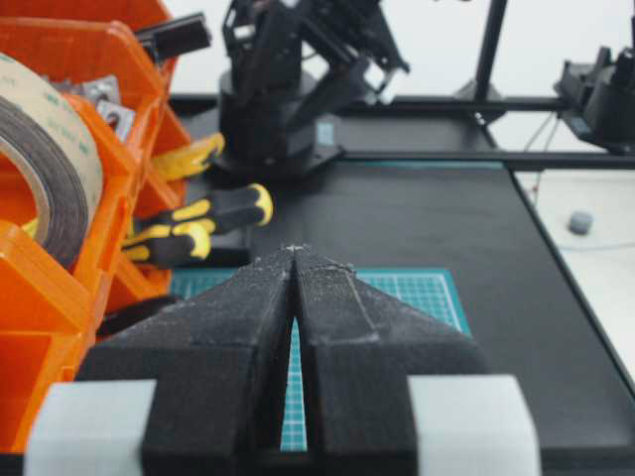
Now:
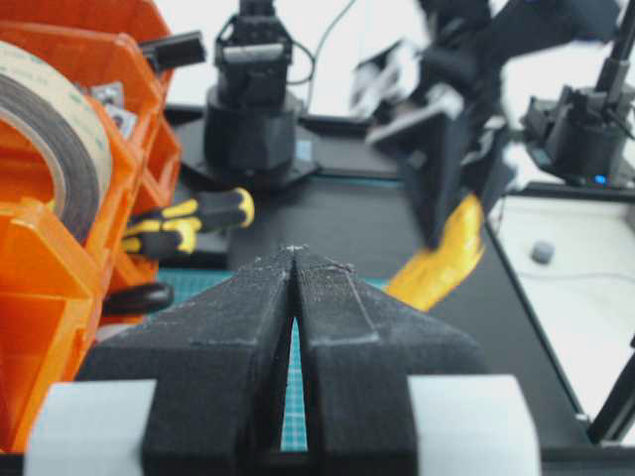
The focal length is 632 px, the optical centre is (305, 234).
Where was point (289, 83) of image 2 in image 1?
[304, 63]
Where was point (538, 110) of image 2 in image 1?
[573, 75]
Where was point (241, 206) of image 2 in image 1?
[258, 203]
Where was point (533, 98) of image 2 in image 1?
[567, 62]
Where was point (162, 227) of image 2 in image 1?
[172, 232]
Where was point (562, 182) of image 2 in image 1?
[604, 152]
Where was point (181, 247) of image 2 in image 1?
[193, 253]
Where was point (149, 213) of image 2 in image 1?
[157, 217]
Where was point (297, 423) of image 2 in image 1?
hidden
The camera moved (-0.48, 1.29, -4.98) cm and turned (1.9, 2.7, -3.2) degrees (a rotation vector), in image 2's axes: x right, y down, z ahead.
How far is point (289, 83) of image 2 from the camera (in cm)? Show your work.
Same point in image 1: (304, 63)
Lens distortion: small
Without the rotation = (304, 63) rotated by (-1.9, -2.7, 3.2) degrees = (283, 85)
Disparity in x = 283 - 289 = -6 px, too small to triangulate
Depth ~ 73.2 cm
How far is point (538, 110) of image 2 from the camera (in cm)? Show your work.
Same point in image 1: (573, 75)
Lens distortion: small
Without the rotation = (573, 75) rotated by (-1.9, -2.7, 3.2) degrees = (544, 114)
Disparity in x = 544 - 538 = 6 px, too small to triangulate
Depth ~ 97.1 cm
